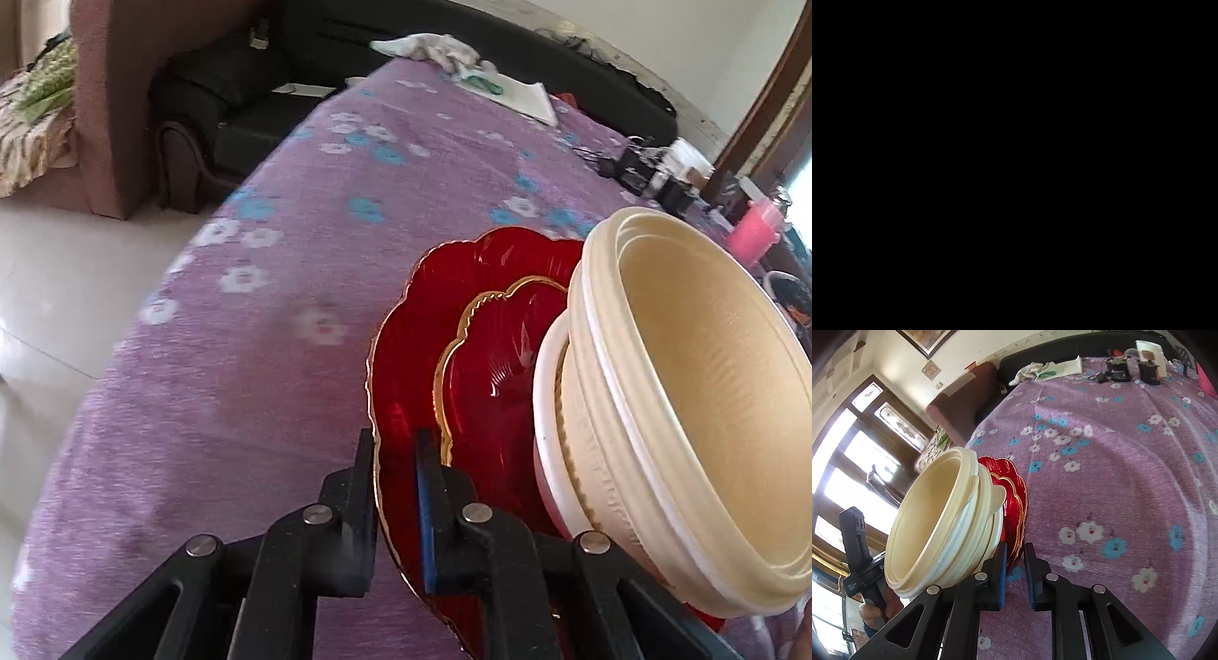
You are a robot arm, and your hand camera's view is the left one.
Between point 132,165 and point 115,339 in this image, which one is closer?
point 115,339

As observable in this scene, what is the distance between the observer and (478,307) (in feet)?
0.45

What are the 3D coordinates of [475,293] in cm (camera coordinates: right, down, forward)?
(2.6, -1.4, 14.2)

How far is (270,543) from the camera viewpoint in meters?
0.06

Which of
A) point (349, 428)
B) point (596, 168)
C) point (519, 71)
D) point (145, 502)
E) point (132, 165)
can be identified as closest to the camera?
point (145, 502)

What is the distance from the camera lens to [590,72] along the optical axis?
1173 millimetres

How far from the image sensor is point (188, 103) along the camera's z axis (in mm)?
889

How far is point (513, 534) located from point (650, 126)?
184.8 cm

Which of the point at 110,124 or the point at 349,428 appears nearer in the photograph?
the point at 349,428

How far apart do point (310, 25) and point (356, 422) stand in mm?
1594

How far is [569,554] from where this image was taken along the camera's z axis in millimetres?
64

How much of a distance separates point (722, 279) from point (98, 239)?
61.28 inches

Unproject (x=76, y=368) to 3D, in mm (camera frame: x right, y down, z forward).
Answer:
(-928, 103, 765)

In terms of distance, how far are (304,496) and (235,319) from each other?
81 mm

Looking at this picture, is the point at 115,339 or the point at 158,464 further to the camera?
the point at 115,339

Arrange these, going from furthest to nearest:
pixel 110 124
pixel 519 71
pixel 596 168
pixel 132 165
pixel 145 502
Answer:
pixel 519 71 > pixel 132 165 > pixel 110 124 > pixel 596 168 > pixel 145 502

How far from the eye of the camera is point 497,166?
336 millimetres

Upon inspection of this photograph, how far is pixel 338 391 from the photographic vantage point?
15.2cm

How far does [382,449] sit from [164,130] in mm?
1365

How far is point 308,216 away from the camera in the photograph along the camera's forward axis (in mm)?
207

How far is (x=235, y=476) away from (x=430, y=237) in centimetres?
17.7

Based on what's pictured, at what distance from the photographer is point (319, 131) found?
27.3cm

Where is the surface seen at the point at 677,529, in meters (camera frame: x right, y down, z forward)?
(0.053, 0.038, 0.053)
